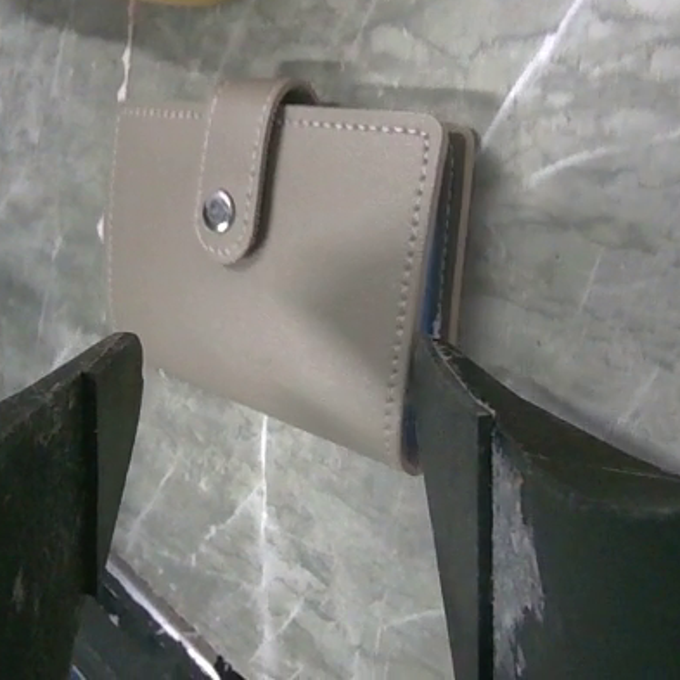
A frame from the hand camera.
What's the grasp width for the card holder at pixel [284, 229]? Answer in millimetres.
75 millimetres.
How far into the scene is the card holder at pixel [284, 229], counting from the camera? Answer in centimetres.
16.9 centimetres.
